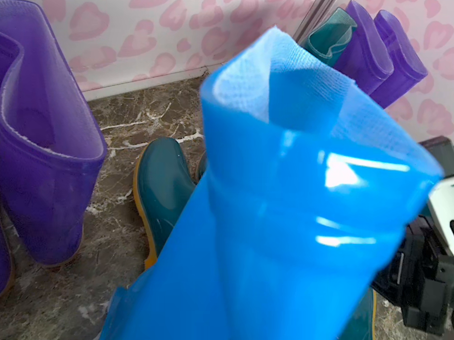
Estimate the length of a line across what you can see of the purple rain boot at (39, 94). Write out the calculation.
Physical size ≈ 27.9 cm
Edge pixels: (23, 0), (68, 260)
Apparent size = √((68 − 23)² + (260 − 0)²) = 264 px
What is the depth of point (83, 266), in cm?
41.1
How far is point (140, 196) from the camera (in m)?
0.452
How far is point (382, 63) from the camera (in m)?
0.483
